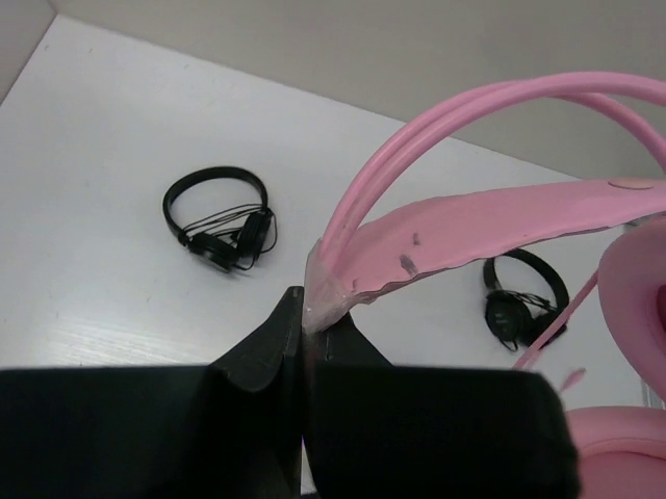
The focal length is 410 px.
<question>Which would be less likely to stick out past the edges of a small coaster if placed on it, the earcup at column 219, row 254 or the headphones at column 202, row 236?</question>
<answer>the earcup</answer>
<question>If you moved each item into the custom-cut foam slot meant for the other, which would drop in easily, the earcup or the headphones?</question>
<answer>the earcup</answer>
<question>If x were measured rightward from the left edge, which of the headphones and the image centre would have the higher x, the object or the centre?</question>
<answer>the centre</answer>
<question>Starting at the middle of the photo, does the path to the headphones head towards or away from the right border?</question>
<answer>away from</answer>
